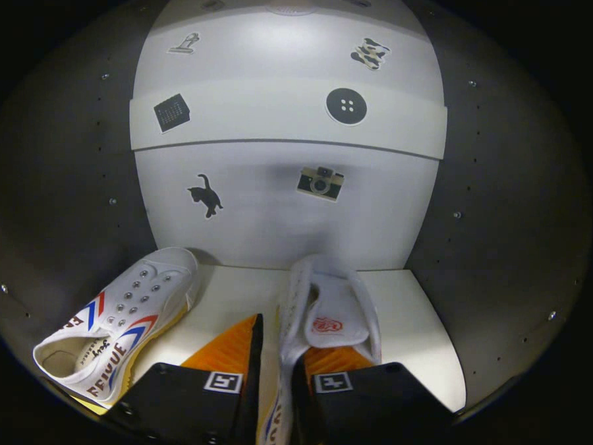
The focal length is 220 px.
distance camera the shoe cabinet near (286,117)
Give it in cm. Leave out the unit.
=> 16.8
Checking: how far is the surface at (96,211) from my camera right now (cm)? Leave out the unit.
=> 13.3
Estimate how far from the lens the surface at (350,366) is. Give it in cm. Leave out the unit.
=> 7.7
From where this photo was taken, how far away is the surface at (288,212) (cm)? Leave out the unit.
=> 21.4
